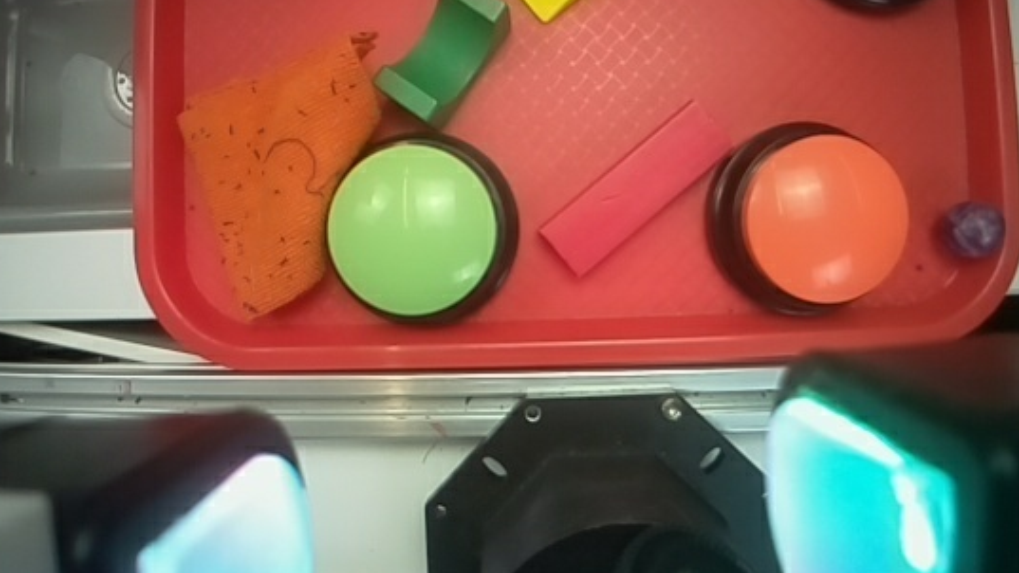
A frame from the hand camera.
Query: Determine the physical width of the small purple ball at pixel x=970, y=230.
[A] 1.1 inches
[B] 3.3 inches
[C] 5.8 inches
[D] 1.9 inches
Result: [A] 1.1 inches
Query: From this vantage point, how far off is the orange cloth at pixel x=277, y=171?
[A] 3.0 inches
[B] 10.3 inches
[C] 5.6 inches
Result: [B] 10.3 inches
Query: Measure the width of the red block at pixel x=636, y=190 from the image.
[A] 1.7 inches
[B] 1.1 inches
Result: [B] 1.1 inches
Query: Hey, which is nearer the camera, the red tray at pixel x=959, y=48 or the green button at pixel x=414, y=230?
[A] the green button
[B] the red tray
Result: [A] the green button
